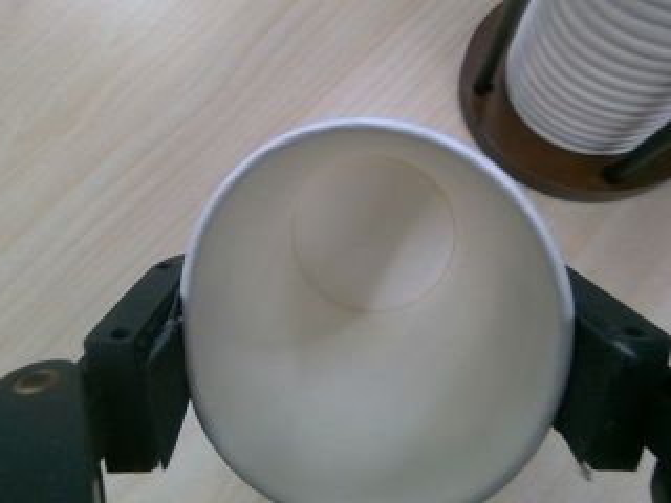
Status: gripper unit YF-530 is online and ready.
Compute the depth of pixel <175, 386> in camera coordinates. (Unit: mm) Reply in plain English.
That's 75 mm.

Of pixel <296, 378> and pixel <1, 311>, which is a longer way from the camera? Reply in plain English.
Pixel <1, 311> is the farther one.

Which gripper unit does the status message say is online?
YF-530

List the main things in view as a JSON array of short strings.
["white paper cup", "stack of white cups in a holder", "black gripper jaws", "light wood tabletop"]

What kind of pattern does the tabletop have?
The tabletop has a light wood-grain pattern of fine streaks running diagonally.

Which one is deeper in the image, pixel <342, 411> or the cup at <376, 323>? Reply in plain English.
The cup at <376, 323> is the farther one.

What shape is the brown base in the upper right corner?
The part of the brown base in view looks round, like a disc.

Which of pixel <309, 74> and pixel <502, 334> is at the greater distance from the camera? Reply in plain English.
Pixel <309, 74> is the farther one.

